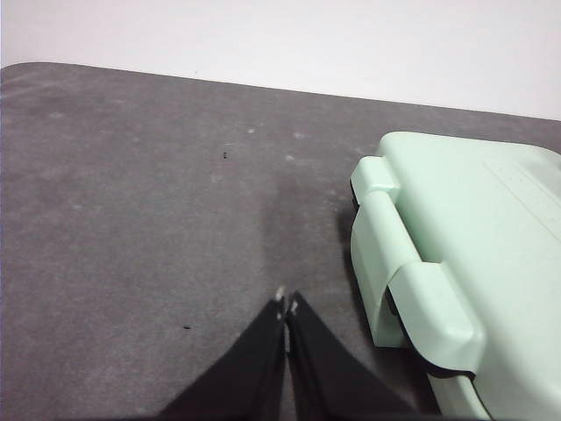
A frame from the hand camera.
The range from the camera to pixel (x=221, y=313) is 11 inches.
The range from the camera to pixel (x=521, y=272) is 8 inches.
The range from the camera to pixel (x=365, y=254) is 11 inches.
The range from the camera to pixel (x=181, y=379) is 9 inches.
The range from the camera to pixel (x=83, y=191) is 14 inches.
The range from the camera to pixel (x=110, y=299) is 10 inches.
